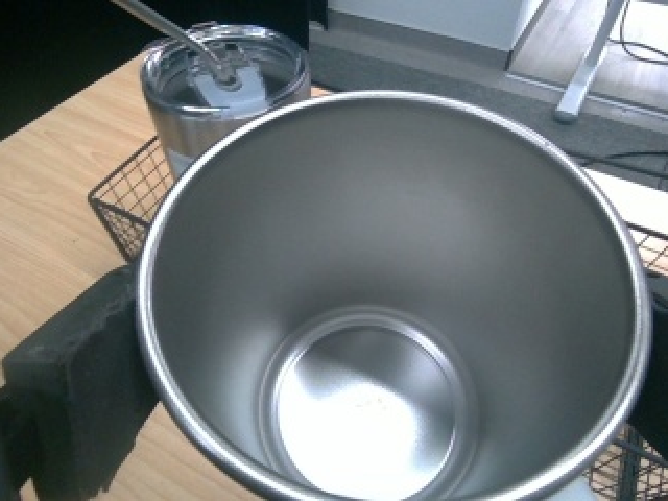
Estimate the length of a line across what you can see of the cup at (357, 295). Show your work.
Physical size ≈ 8.1 cm
Endpoints: (136, 295), (648, 295)
Size in pixels = 648 - 136 = 512 px
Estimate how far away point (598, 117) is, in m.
1.49
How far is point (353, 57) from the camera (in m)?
1.77
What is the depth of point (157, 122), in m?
0.23
